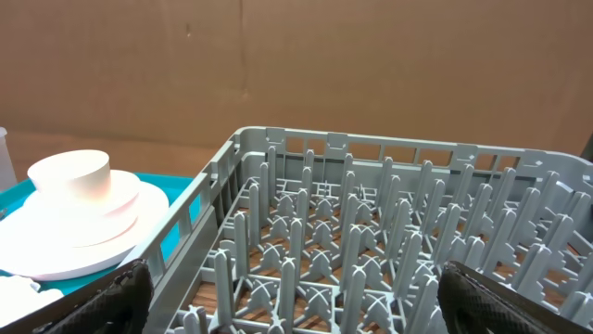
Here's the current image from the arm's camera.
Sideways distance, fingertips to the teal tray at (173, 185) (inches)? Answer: Just about 7.6 in left.
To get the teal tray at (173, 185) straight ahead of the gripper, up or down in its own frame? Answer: To aim directly at the teal tray at (173, 185), the end effector must shift, in its own frame, down.
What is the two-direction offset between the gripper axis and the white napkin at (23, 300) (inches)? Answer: Move 9.7 in left and 6.0 in down.
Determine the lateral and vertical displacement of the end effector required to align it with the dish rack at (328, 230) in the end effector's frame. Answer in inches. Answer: It's 1.6 in right and 5.8 in down in the gripper's frame.
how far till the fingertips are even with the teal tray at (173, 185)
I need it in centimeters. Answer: 35.0 cm ahead.
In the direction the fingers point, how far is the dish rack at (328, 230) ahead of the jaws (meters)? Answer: 0.224 m along the approach axis.
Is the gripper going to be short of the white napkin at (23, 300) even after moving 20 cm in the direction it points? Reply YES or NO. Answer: NO
